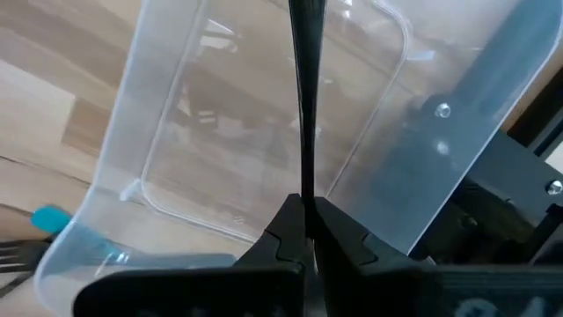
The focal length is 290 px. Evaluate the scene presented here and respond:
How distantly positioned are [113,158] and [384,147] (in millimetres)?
175

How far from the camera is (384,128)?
0.185 metres

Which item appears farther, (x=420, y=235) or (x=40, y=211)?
(x=40, y=211)

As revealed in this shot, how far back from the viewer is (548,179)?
0.174 meters

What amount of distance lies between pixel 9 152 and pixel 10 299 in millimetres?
117

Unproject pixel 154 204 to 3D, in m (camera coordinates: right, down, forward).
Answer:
(-0.089, 0.031, 0.190)

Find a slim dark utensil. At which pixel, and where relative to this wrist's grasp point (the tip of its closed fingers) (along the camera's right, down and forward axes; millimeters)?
(303, 98), offset (-5, -37, -20)

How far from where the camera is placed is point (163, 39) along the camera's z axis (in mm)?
157

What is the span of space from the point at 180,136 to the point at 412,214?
0.479 ft

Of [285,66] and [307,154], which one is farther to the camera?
[285,66]

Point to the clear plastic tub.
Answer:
[265,124]

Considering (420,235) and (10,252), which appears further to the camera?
(10,252)

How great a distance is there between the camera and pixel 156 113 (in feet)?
0.558

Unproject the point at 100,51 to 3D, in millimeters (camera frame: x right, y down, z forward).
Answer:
(-103, -59, 156)

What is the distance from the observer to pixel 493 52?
0.173 metres

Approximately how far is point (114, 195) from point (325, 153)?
0.141 m

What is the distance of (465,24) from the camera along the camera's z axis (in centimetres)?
16.7

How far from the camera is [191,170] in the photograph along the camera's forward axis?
0.604 feet

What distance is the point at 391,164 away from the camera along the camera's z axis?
19.4cm
